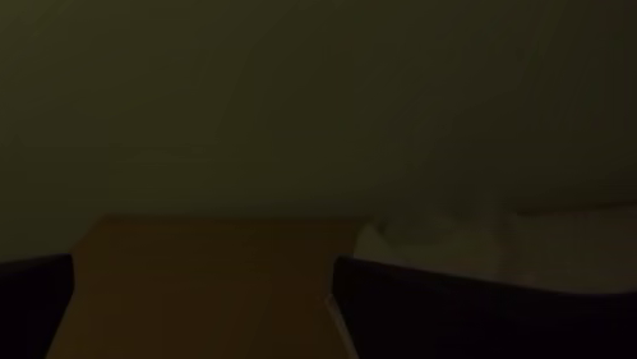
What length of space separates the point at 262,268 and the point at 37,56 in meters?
0.412

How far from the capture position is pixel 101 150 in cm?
53.9

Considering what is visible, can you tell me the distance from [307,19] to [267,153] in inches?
7.04

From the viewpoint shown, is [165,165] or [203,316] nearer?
[203,316]

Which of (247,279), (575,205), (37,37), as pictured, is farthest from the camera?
(575,205)

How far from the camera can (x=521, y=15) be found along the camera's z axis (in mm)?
558

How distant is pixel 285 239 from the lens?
0.472 m

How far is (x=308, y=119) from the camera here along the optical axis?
1.847 ft

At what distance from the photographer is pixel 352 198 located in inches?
23.75

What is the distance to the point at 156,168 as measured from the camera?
1.825 ft

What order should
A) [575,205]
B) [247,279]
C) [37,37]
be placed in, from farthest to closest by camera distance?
[575,205], [37,37], [247,279]

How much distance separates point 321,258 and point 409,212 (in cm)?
21.9

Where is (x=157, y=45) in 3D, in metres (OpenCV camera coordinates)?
(-0.196, -0.169, 0.507)

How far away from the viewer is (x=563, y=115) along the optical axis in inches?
24.08

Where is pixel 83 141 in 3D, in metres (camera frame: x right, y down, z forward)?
(-0.313, -0.050, 0.532)

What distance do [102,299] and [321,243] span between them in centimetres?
22.8

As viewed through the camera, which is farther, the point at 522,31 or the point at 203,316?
the point at 522,31

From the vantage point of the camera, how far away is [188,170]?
0.563m

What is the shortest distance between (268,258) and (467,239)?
0.761ft

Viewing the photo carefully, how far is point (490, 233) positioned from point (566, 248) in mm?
100

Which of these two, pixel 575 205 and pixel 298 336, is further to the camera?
pixel 575 205

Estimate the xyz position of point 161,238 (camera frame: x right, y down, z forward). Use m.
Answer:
(-0.169, 0.066, 0.458)

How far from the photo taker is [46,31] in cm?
47.7
